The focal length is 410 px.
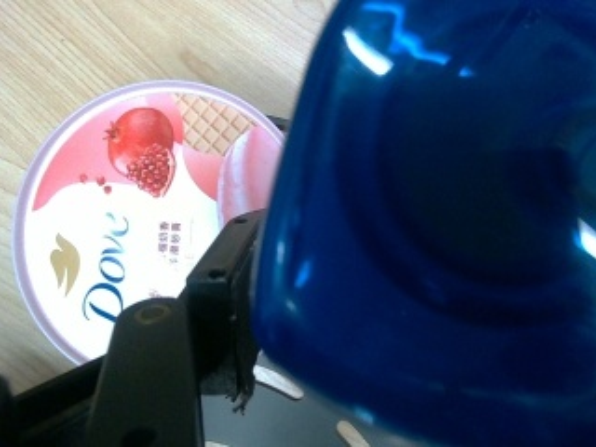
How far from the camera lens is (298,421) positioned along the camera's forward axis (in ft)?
0.626

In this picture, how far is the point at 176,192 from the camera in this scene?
0.421 ft

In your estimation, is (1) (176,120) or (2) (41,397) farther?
(1) (176,120)

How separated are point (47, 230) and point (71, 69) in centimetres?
12.0

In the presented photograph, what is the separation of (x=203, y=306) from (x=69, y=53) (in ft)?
0.657

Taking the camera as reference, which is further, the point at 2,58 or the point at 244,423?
the point at 2,58

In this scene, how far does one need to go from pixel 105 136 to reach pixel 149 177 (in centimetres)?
2.0

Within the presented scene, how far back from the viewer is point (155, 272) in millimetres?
128

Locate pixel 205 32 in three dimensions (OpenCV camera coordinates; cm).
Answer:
(-4.6, -9.6, 20.7)

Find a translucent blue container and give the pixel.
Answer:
(494, 233)

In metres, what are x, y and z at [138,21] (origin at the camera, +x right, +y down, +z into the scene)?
(-0.080, -0.103, 0.212)

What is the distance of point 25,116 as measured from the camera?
0.216 meters

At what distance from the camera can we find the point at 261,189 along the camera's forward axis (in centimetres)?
12.0

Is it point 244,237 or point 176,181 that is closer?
point 244,237

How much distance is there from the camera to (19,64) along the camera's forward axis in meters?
0.218

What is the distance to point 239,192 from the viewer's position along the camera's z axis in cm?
12.6

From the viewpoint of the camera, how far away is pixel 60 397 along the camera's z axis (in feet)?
0.213

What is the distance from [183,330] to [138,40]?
0.192 m
